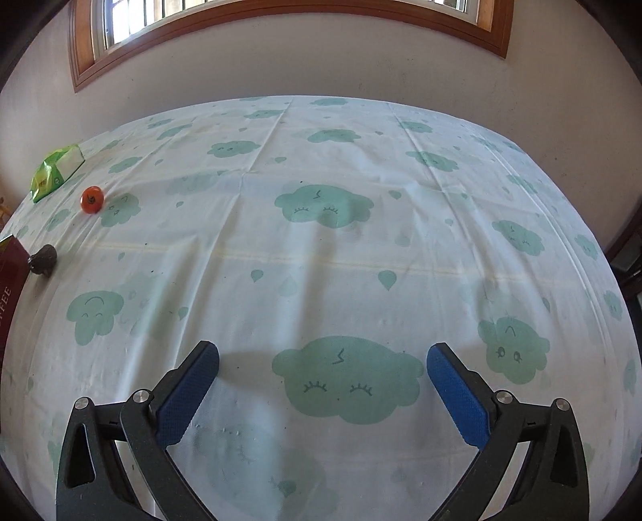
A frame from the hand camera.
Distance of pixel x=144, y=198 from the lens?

7.6 in

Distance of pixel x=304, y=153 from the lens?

9.3 in

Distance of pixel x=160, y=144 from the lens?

10.9 in

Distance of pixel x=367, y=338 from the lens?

4.8 in

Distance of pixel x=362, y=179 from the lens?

8.2 in

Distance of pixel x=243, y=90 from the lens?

21.7 in

